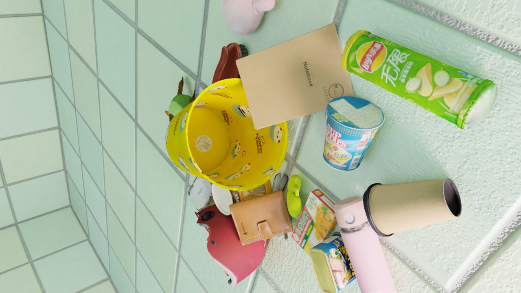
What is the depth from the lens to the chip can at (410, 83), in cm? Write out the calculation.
Opposite edges: (343, 51), (489, 109)
Actual span parallel to the image plane: about 23.2 cm
Apparent span = sqrt((489 - 343)^2 + (109 - 51)^2) = 157 px
Focal length: about 370 px
Depth = focal length * actual span / apparent span = 370 * 23.2 / 157 = 54.7 cm
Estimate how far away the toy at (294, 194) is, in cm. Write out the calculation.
Opposite edges: (294, 174), (294, 218)
Actual span parallel to the image plane: about 9.9 cm
Apparent span = 218 - 174 = 44 px
Depth = focal length * actual span / apparent span = 370 * 9.9 / 44 = 83.2 cm
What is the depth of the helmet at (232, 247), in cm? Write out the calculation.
Opposite edges: (208, 206), (251, 273)
Actual span parallel to the image plane: about 21.6 cm
Apparent span = sqrt((251 - 208)^2 + (273 - 206)^2) = 80 px
Depth = focal length * actual span / apparent span = 370 * 21.6 / 80 = 99.9 cm
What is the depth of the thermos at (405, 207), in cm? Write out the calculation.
Opposite edges: (365, 214), (457, 189)
Actual span parallel to the image plane: about 15.5 cm
Apparent span = sqrt((457 - 365)^2 + (214 - 189)^2) = 95 px
Depth = focal length * actual span / apparent span = 370 * 15.5 / 95 = 60.4 cm
